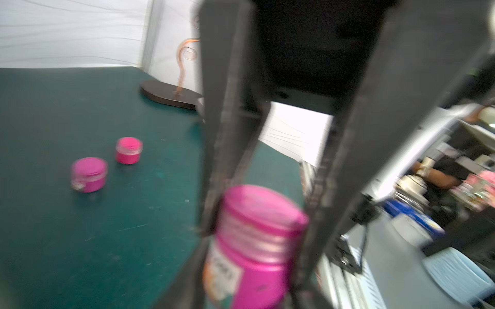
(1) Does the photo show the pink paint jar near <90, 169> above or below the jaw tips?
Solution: above
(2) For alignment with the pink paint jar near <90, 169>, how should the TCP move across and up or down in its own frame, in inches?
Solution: 8.1 left, 1.5 down
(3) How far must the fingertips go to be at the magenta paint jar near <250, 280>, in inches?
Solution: 1.3
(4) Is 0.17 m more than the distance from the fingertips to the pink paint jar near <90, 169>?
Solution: nope
